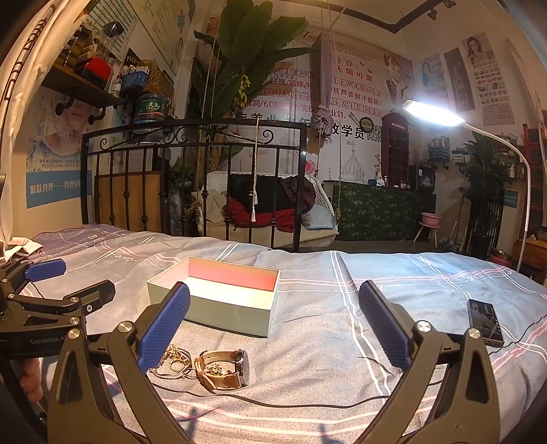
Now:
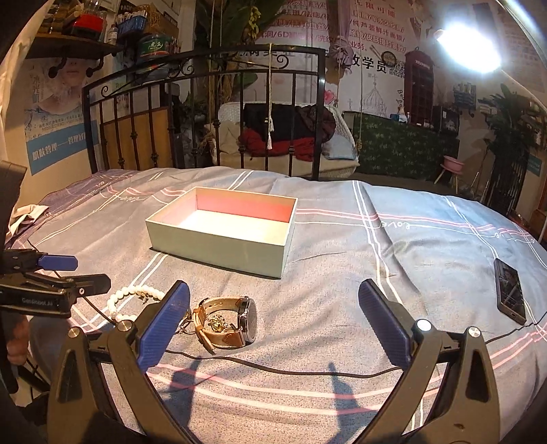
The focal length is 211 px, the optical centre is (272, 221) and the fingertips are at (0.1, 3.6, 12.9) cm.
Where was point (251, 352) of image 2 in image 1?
[247, 390]
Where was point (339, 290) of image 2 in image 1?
[318, 344]
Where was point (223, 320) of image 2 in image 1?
[221, 368]
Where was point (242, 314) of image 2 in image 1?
[239, 361]
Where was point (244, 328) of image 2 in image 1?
[240, 372]
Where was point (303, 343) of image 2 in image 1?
[290, 383]
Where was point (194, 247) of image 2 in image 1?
[191, 309]
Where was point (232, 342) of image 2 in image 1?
[230, 384]
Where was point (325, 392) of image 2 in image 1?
[311, 418]
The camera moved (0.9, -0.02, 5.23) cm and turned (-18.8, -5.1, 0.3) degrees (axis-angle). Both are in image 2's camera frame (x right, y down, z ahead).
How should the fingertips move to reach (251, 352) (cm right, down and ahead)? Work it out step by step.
Same point in image 1: (247, 390)
Lens distortion: too large to triangulate
Depth by eye ≈ 14.1 cm
Right of the camera ≈ -1.7 cm
Down from the camera ≈ 10.2 cm
Offset = (right, down, depth) - fingertips = (-1.7, 10.2, 14.1) - (0.1, 3.6, 12.9) = (-1.8, 6.6, 1.2) cm
Would the fingertips close on that exact spot? no
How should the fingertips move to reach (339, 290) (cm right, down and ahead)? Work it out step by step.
Same point in image 1: (318, 344)
Lens distortion: too large to triangulate
Depth by eye ≈ 22.0 cm
Right of the camera ≈ 7.6 cm
Down from the camera ≈ 7.8 cm
Offset = (right, down, depth) - fingertips = (7.6, 7.8, 22.0) - (0.1, 3.6, 12.9) = (7.5, 4.2, 9.1) cm
Would the fingertips close on that exact spot? no
